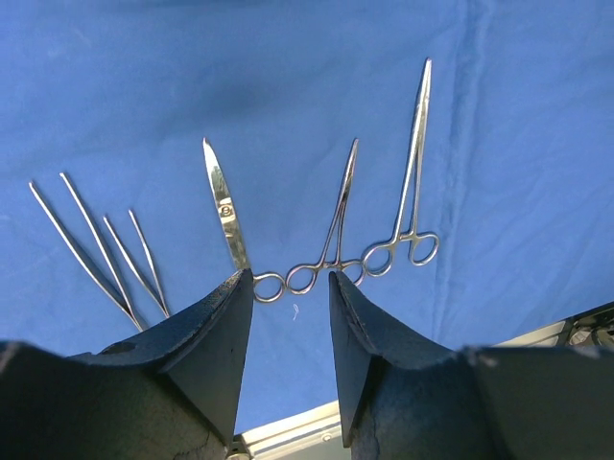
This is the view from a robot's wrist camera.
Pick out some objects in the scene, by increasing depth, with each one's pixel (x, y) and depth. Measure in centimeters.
- blue cloth: [121, 97], 18.8 cm
- silver surgical scissors: [226, 211], 24.1 cm
- silver surgical scissors: [415, 149], 25.5 cm

